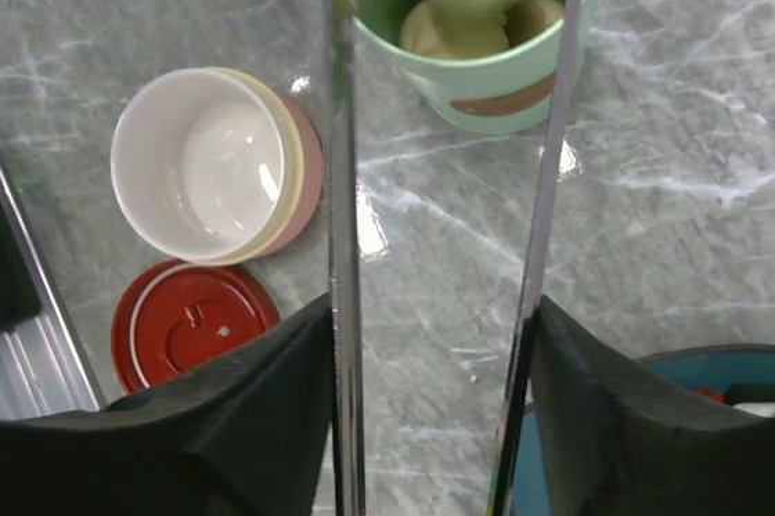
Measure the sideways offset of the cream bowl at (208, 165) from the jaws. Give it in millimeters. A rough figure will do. left 155 millimetres
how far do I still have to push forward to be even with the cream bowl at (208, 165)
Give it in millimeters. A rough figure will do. 179 millimetres
